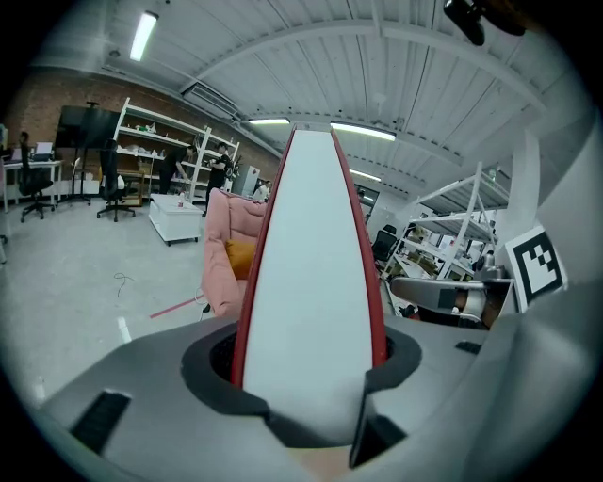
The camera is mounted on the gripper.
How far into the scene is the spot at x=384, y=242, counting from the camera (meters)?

Around 3.262 m.

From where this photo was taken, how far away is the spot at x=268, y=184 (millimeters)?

Somewhere near 5119 mm.

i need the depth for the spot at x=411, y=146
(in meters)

The depth is 1.924 m.

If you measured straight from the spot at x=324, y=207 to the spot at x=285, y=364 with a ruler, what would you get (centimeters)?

roughly 9.0 cm

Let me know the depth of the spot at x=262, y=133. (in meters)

Estimated at 4.226 m.

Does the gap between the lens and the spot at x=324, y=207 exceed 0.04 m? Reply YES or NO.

YES.

